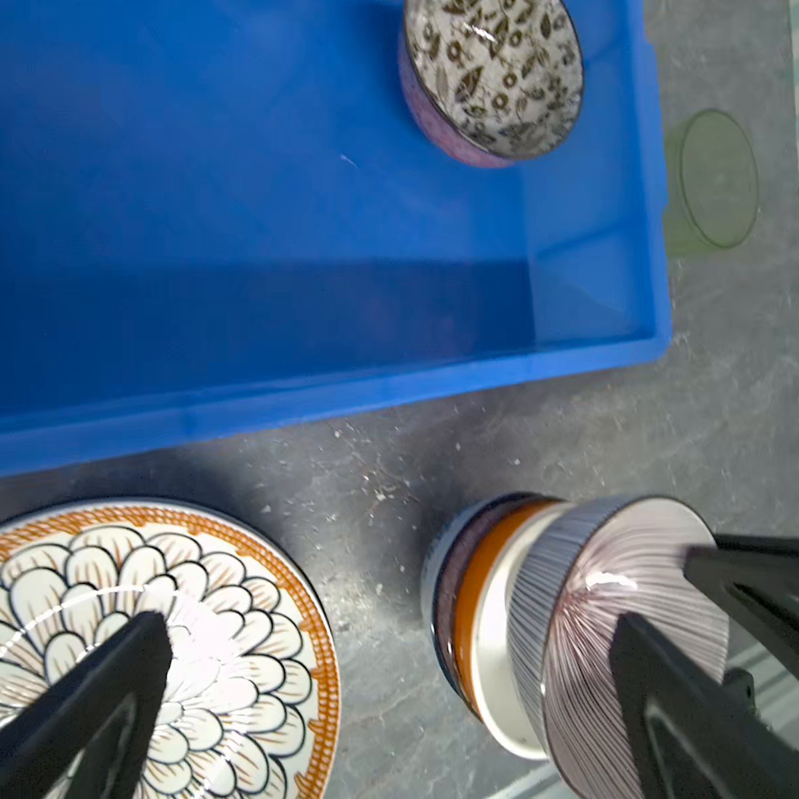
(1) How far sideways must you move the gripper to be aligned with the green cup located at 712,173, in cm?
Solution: right by 21.0 centimeters
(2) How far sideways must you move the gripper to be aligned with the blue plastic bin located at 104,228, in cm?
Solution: left by 13.7 centimeters
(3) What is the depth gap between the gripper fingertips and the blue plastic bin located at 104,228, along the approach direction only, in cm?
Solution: 17.1 centimeters
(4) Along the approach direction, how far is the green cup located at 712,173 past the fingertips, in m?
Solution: 0.244 meters
